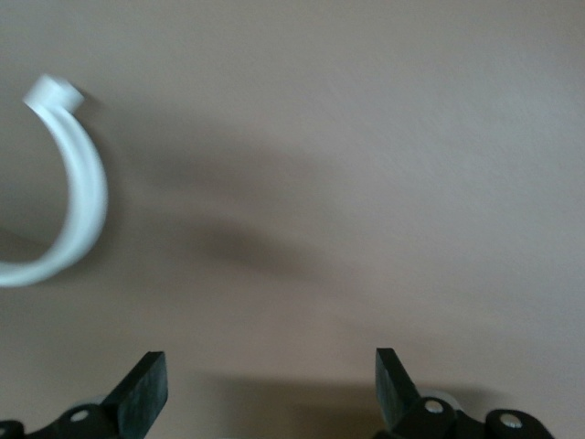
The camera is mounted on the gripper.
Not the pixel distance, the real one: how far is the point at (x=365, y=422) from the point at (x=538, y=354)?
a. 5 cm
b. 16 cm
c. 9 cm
b
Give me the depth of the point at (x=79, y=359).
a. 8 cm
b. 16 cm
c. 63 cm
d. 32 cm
d
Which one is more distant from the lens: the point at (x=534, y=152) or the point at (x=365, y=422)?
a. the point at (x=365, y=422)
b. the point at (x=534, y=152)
a
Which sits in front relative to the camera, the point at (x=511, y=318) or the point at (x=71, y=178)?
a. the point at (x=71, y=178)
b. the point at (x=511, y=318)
a
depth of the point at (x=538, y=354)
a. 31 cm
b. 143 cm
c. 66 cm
a
